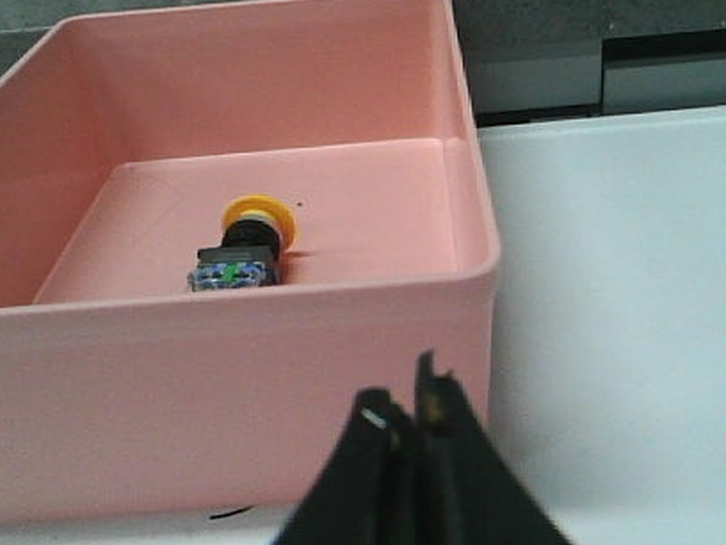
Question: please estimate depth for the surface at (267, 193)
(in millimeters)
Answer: about 529 millimeters

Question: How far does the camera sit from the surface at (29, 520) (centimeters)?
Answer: about 33.8 centimeters

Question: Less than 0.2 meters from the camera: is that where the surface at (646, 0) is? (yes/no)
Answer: no

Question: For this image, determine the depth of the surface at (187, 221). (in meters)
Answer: about 0.511 meters

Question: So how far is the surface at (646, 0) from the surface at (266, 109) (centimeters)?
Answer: about 24.8 centimeters

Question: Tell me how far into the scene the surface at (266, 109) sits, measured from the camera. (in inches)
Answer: about 22.0 inches

